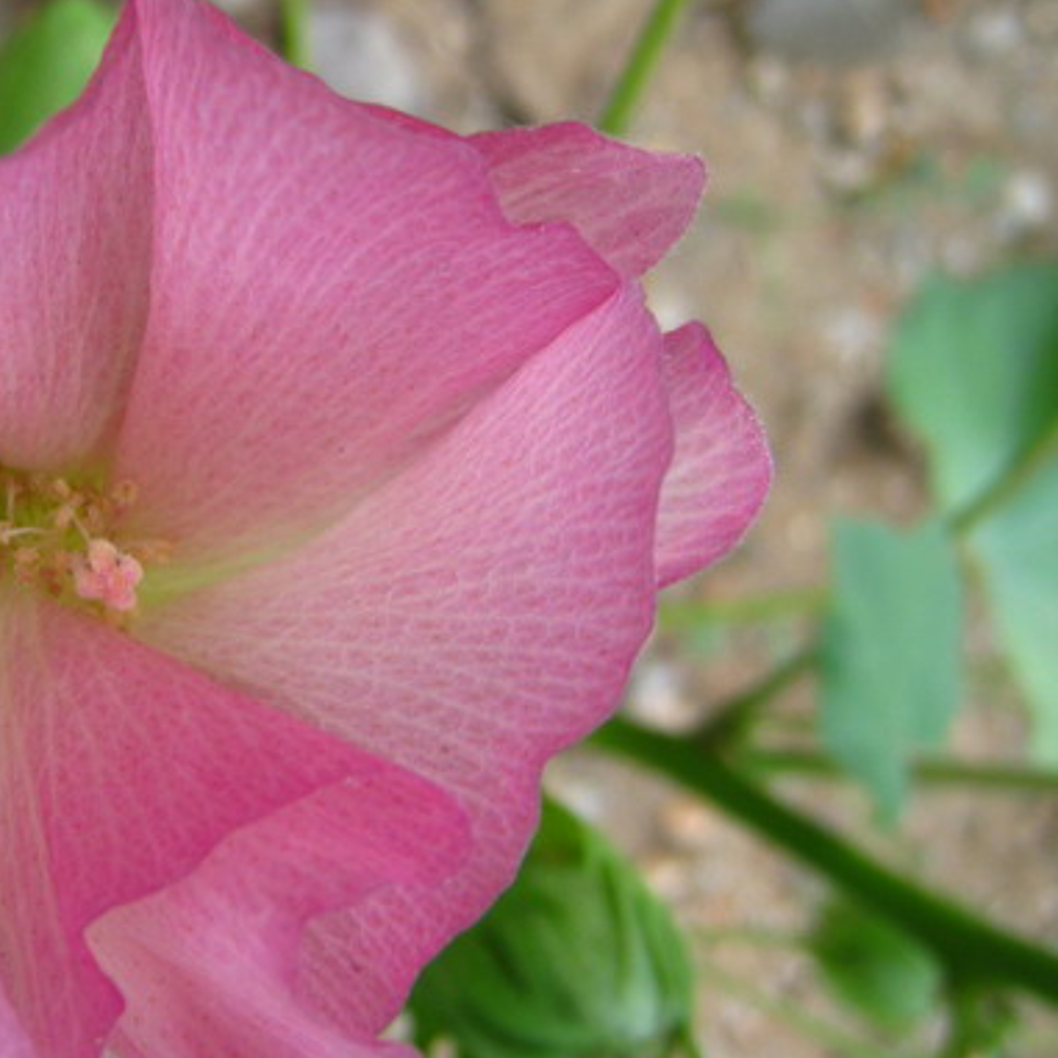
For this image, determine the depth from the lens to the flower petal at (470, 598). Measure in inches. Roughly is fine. 6 in
